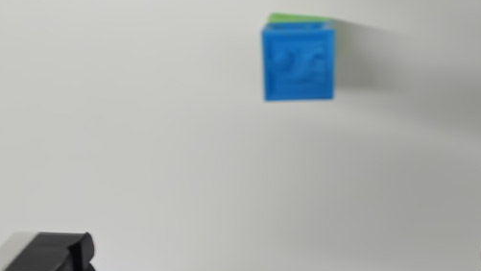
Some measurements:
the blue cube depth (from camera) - 14.1 in.
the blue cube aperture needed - 2.0 in.
